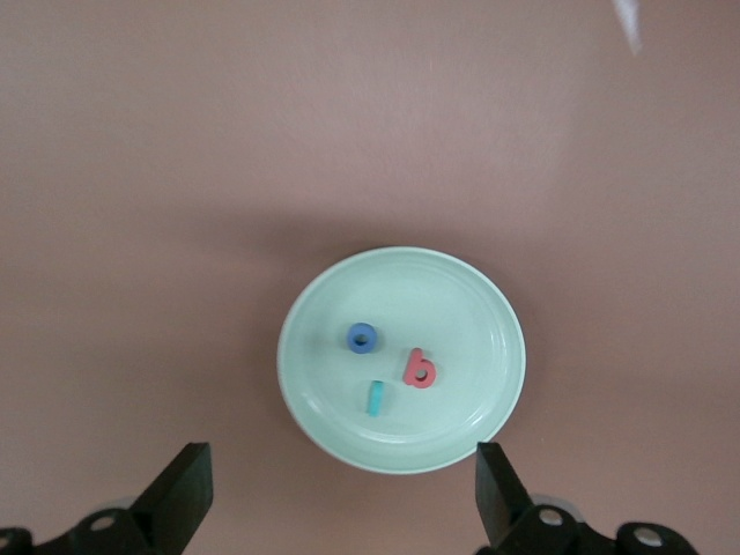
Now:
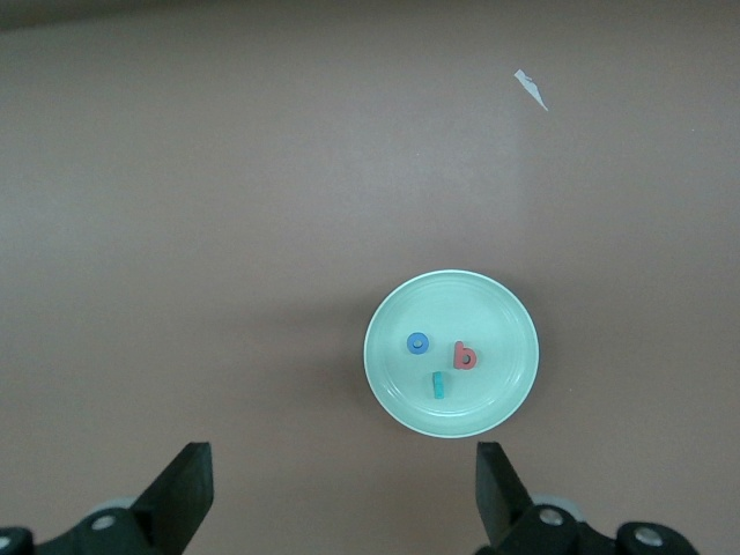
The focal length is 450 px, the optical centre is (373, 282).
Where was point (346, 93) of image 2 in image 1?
out of view
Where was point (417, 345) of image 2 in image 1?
[361, 340]
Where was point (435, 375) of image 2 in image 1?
[374, 385]
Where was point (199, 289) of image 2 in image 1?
[56, 185]
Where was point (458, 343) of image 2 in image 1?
[416, 351]
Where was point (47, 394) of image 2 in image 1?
out of view
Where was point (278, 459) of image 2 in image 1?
[138, 443]
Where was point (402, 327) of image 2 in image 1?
[346, 312]
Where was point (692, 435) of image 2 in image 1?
[667, 520]
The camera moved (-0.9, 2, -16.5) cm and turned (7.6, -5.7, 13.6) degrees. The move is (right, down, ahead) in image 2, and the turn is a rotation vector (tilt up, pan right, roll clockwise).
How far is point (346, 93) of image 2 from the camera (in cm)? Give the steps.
In image 1: out of view, so can't triangulate
Depth ≈ 50.3 cm
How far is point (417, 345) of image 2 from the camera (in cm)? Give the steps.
In image 1: (361, 340)
Lens distortion: small
Without the rotation = (361, 340) rotated by (-7.6, 5.7, -13.6) degrees = (427, 398)
Parallax in y = 398 − 345 = 53 px
Pixels from centre = 398 − 282 = 116 px
Depth = (focal length × move down − pixels from centre × move ahead) ÷ parallax = (450 × 2 − 116 × (-16.5)) ÷ 53 = (900 − (-1914)) ÷ 53 = 2814 ÷ 53 = 53.1 cm
